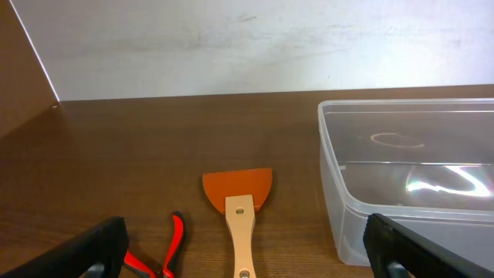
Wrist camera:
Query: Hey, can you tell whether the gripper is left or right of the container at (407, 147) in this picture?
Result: left
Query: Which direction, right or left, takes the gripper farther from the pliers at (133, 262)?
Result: right
